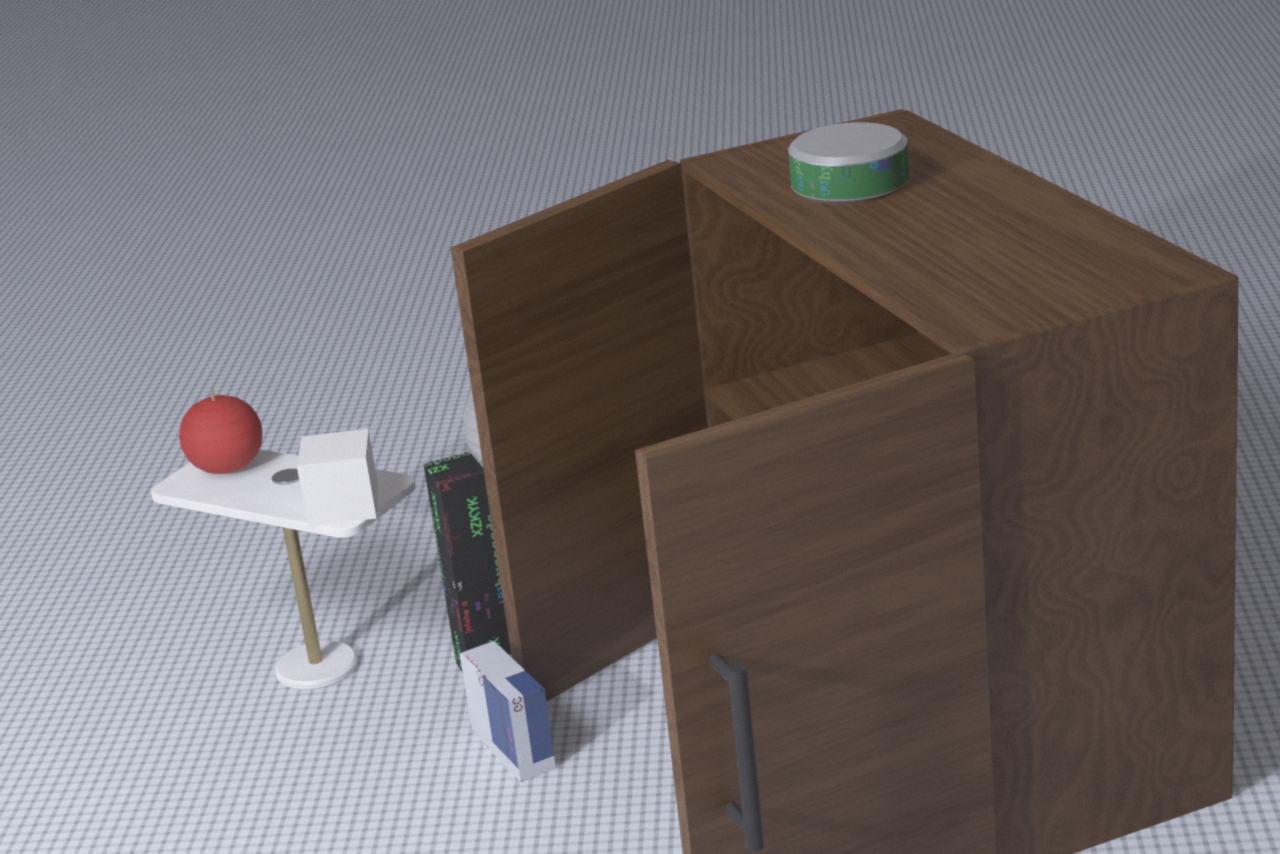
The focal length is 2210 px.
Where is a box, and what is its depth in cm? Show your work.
Location: (466, 553)
Endpoints: (451, 456), (482, 644)
Apparent size = sqrt((482 - 451)**2 + (644 - 456)**2) = 191 px
Real size ~ 15.5 cm
Distance = focal length * real size / apparent size = 2210 * 15.5 / 191 = 179.3 cm
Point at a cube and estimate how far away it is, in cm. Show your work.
Location: (338, 477)
Endpoints: (332, 433), (343, 521)
Apparent size = sqrt((343 - 332)**2 + (521 - 433)**2) = 89 px
Real size ~ 6.9 cm
Distance = focal length * real size / apparent size = 2210 * 6.9 / 89 = 171.3 cm
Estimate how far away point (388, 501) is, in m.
1.701
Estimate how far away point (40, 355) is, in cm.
252.0
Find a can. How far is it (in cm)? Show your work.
Location: (849, 163)
Endpoints: (790, 166), (907, 160)
Apparent size = sqrt((907 - 790)**2 + (166 - 160)**2) = 117 px
Real size ~ 8.2 cm
Distance = focal length * real size / apparent size = 2210 * 8.2 / 117 = 154.9 cm
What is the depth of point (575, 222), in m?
1.627
